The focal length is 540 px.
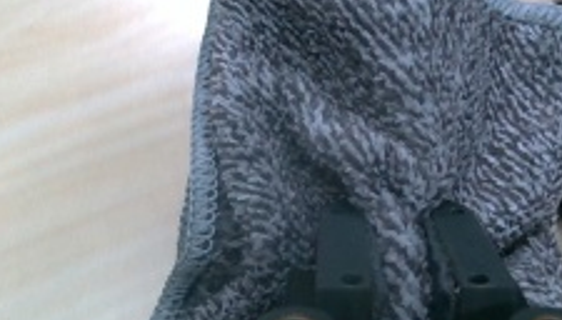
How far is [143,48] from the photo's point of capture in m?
0.227

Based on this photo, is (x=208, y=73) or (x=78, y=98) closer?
(x=208, y=73)

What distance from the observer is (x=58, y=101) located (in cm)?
21.0

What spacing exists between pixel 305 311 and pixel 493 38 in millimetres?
61

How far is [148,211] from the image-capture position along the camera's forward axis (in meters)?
0.186

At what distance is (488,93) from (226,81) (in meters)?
0.045

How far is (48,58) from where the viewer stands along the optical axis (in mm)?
222

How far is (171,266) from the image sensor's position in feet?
0.575

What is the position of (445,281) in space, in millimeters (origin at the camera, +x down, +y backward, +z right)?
(16, -70, 22)

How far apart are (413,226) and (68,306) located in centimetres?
12.6

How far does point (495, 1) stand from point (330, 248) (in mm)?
55

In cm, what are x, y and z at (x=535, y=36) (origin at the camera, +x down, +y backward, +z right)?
(-2.2, -9.5, 4.6)

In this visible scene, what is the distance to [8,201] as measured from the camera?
0.612 feet

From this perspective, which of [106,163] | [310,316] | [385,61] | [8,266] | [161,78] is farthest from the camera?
[161,78]

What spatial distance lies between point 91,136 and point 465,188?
151 millimetres

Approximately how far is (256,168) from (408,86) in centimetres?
2.7

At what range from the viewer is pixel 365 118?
0.280 feet

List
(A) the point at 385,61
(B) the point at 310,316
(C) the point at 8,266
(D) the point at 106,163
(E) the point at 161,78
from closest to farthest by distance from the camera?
(B) the point at 310,316 < (A) the point at 385,61 < (C) the point at 8,266 < (D) the point at 106,163 < (E) the point at 161,78

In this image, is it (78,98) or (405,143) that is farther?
(78,98)

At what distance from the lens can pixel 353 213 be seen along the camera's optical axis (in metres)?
0.082

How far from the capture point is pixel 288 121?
88 millimetres

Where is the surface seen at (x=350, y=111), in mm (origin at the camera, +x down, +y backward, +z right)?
(-8, -86, 11)
